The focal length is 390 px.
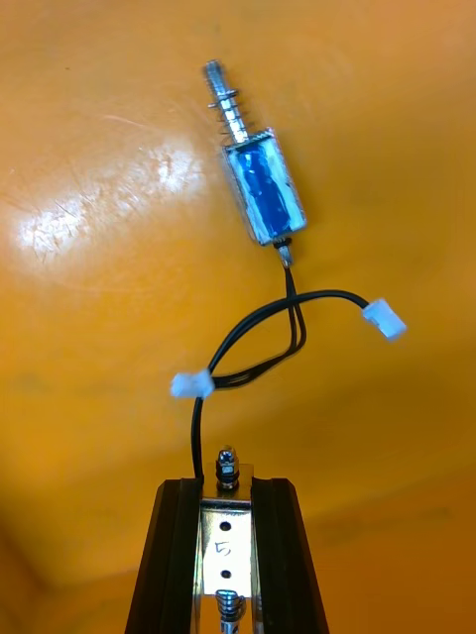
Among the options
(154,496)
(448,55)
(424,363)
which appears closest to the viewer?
(448,55)

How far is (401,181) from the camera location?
122mm

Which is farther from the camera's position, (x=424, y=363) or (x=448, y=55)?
(x=424, y=363)

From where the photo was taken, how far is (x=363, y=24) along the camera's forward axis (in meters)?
0.110

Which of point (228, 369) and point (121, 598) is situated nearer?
point (228, 369)

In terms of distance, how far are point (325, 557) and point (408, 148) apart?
14.8 centimetres

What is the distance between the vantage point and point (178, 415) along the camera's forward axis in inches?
5.94

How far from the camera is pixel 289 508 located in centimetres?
8.9

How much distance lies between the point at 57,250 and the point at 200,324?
0.183 feet

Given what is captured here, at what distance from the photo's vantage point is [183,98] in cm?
11.8

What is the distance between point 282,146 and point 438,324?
3.20 inches

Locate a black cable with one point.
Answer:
(244, 325)

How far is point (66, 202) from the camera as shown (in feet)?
0.422

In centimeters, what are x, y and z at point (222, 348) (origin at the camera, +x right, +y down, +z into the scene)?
(-0.2, 1.5, 14.2)

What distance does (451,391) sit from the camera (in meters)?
0.143

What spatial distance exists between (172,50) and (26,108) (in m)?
0.049

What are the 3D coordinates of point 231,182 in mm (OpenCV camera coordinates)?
(1, -40, 125)

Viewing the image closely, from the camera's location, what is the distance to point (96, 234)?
0.431 ft
